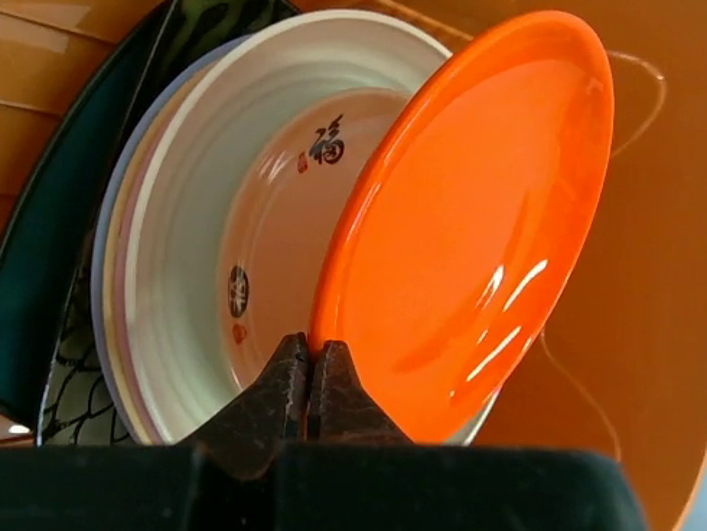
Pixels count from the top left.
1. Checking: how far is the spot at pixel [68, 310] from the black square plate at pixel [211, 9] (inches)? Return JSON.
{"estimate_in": 4.6}
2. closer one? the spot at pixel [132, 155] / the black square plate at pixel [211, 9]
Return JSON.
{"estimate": "spot at pixel [132, 155]"}
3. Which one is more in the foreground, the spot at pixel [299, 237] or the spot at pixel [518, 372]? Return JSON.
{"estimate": "spot at pixel [299, 237]"}
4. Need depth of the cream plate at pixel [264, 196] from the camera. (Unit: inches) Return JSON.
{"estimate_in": 7.4}
